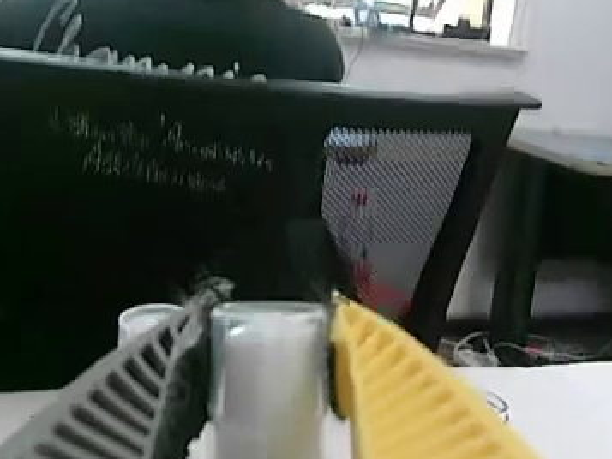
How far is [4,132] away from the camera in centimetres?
52.0

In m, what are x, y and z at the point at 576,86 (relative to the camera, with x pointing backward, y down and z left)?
(-2.455, -0.456, -0.863)

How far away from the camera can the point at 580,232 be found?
238.4cm

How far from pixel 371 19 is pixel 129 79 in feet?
6.158

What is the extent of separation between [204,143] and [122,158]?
0.059 metres

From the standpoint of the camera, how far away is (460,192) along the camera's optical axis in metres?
0.648

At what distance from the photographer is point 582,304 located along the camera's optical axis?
2482mm

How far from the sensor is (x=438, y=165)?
62.0cm

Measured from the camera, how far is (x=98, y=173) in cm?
54.8

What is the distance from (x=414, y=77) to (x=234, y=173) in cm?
185.5

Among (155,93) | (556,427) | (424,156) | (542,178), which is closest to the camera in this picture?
(556,427)

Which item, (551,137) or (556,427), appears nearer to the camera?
(556,427)

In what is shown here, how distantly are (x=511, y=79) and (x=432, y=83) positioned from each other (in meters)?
0.262

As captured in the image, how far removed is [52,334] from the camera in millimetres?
615

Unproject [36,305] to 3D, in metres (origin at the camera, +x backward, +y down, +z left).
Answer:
(-0.602, 0.058, 0.207)

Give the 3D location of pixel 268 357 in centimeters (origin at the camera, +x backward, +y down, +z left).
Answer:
(-12.2, 2.0, 0.6)

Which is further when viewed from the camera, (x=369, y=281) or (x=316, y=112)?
(x=369, y=281)

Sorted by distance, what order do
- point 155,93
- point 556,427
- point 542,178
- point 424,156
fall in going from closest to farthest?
point 556,427
point 155,93
point 424,156
point 542,178

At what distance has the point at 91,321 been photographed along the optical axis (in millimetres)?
616

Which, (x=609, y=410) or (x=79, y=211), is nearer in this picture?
(x=609, y=410)

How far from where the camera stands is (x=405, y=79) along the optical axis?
232.6 centimetres

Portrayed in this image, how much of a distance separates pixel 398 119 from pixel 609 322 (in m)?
2.171

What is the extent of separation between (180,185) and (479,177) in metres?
0.245
